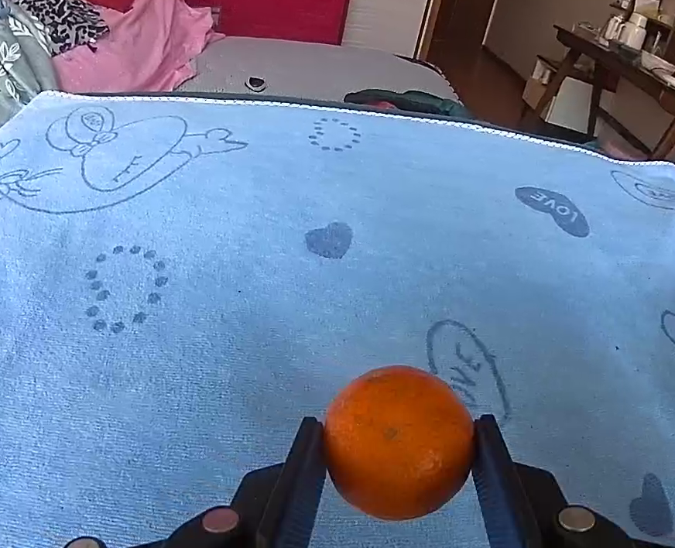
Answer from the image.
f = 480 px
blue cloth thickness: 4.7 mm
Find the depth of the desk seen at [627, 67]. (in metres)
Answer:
1.6 meters
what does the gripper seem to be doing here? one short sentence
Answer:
It seems to be picking up or holding a round fruit over a blue cloth.
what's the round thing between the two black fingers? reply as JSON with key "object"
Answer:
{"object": "orange"}
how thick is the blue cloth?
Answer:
4.7 mm
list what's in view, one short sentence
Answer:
There's an orange held in a black gripper, a blue patterned cloth, some pink fabric, and a wooden table with items on it in the background.
